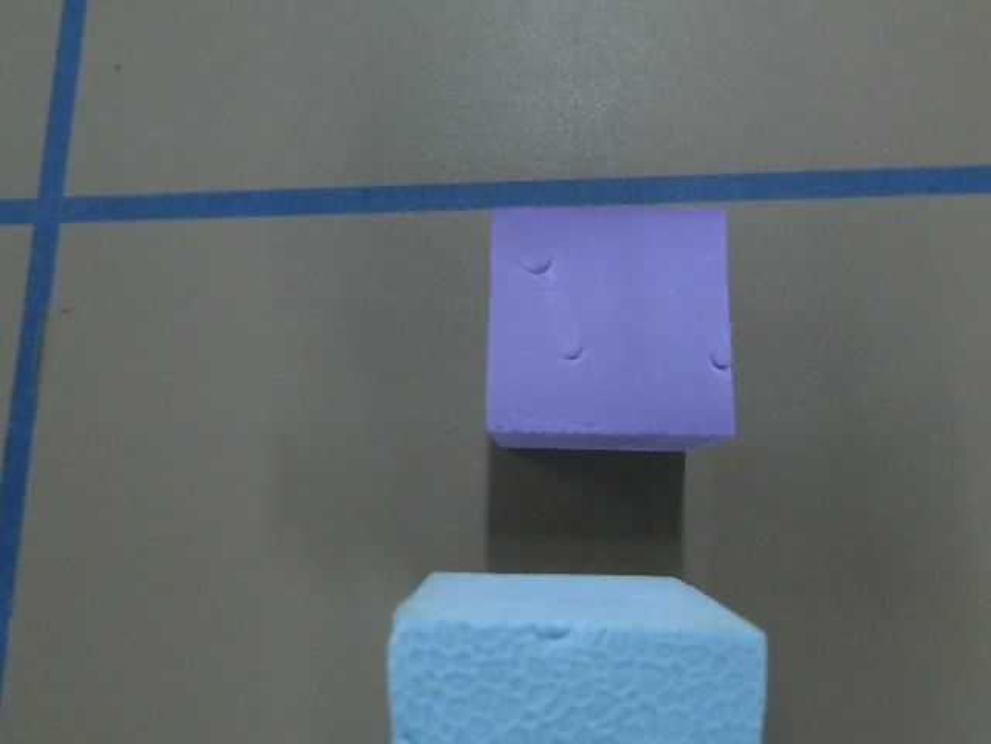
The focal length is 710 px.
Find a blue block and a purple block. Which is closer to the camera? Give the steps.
Blue block: at (500, 657), depth ≈ 13.8 cm
Purple block: at (610, 298), depth ≈ 16.7 cm
Depths: 13.8 < 16.7
Closer: blue block
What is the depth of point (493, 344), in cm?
16.5
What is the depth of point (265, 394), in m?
0.218
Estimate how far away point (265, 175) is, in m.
0.231
